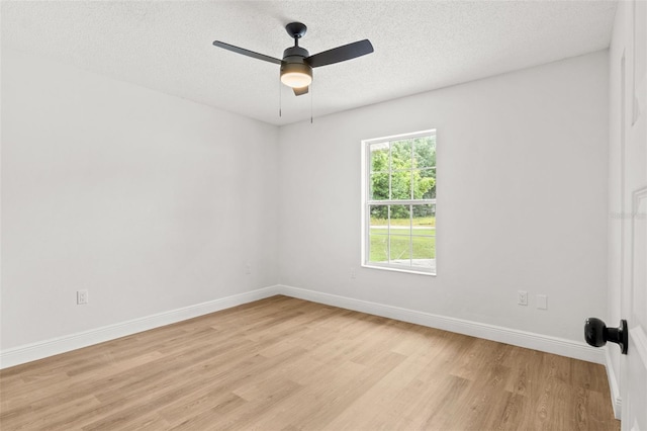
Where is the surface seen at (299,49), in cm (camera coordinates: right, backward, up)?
(-17, -244, 122)

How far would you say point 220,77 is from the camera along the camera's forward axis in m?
3.36

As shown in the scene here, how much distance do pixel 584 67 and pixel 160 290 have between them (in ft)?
15.3

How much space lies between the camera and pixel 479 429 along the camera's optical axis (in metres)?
1.94

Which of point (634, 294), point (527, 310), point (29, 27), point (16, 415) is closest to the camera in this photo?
point (634, 294)

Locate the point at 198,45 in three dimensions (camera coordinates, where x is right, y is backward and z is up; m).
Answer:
(-1.02, -2.72, 1.40)

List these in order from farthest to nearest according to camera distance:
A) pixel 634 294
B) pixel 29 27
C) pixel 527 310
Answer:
1. pixel 527 310
2. pixel 29 27
3. pixel 634 294

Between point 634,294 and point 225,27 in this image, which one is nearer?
point 634,294

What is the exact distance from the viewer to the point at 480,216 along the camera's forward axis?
335cm

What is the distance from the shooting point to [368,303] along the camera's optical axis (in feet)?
13.7

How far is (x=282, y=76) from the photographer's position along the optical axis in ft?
8.18

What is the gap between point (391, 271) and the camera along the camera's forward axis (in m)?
4.01

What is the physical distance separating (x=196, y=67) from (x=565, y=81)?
3324mm

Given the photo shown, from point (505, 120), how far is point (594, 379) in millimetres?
2270

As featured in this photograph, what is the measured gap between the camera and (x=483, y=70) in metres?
3.15

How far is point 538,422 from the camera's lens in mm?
2004

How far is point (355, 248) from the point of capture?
4.36m

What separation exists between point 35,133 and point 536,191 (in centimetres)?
448

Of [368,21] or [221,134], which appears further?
[221,134]

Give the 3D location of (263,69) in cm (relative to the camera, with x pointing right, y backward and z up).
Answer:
(-57, -317, 140)

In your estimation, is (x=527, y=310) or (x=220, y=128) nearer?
(x=527, y=310)

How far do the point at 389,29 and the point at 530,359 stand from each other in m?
2.93

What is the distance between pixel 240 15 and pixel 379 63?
1.29 meters
